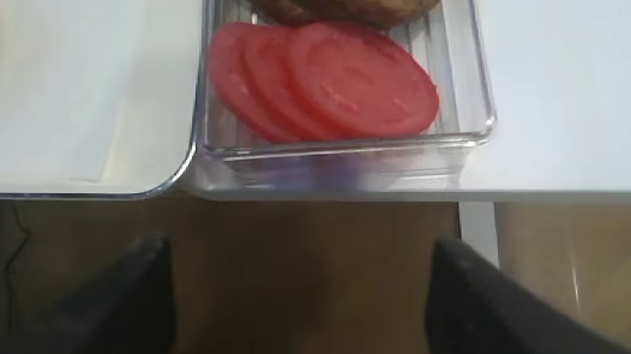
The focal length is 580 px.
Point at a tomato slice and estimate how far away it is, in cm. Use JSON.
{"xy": [354, 77], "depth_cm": 28.8}
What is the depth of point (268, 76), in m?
0.274
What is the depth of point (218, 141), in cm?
26.8
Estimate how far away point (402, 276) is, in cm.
114.8
